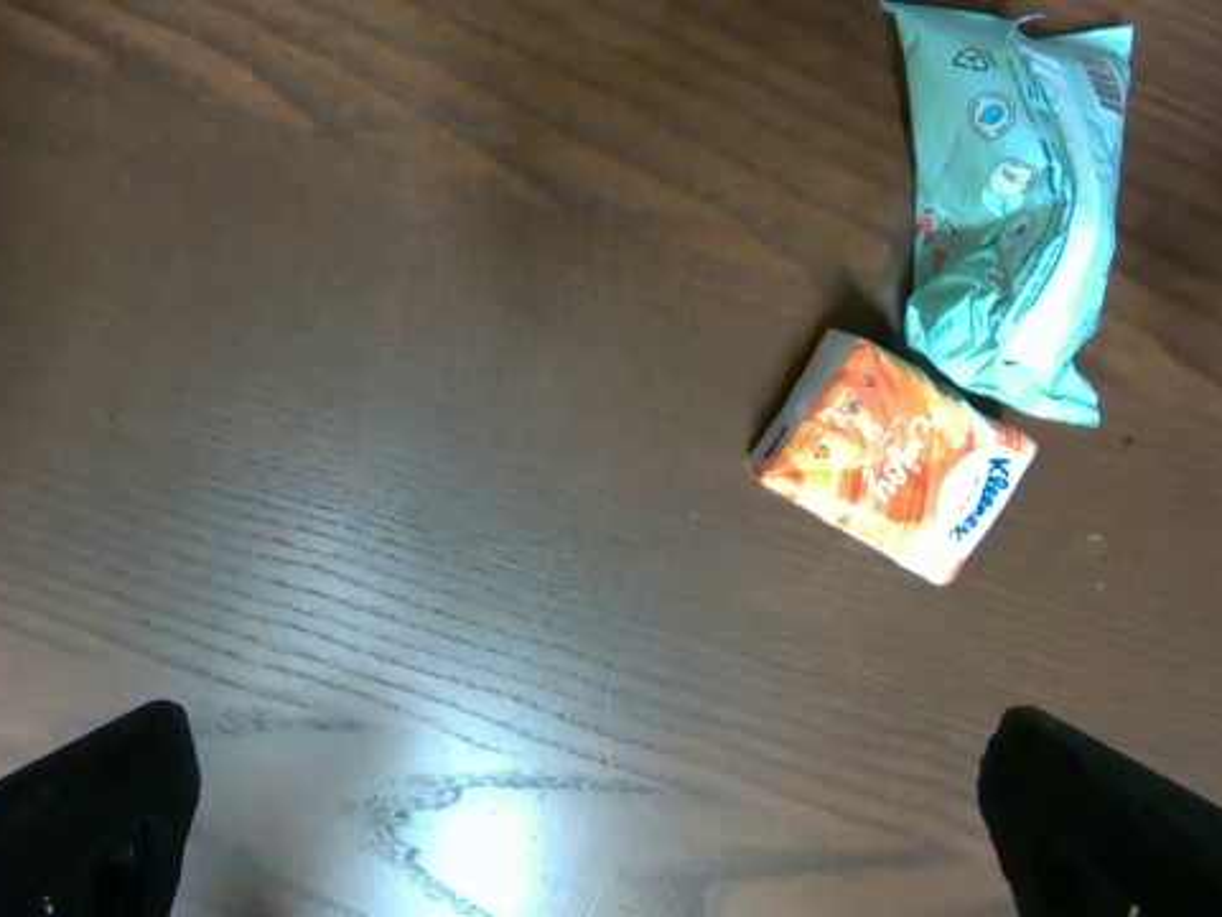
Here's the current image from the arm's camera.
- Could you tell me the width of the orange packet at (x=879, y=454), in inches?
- 2.0 inches
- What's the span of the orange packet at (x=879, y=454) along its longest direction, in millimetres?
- 74 millimetres
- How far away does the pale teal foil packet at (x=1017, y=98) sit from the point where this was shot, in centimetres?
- 22.8 centimetres
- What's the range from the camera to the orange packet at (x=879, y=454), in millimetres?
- 247 millimetres
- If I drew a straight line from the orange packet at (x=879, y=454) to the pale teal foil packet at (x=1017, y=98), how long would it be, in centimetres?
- 10.6 centimetres
